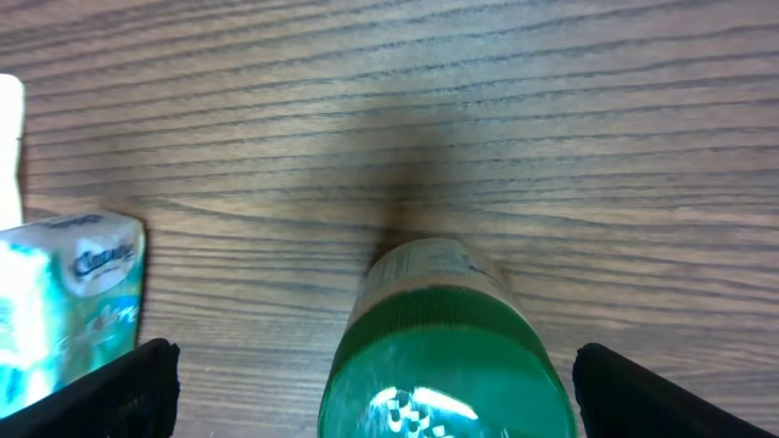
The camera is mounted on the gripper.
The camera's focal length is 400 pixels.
Teleop check — nudging the hand 2.4 cm forward, would it still be short of the Kleenex tissue pack?
Yes
Where does the Kleenex tissue pack sit laterally compared with the fingertips? No need to be exact.
Left: 12 cm
The green-lidded jar left of the gripper?
No
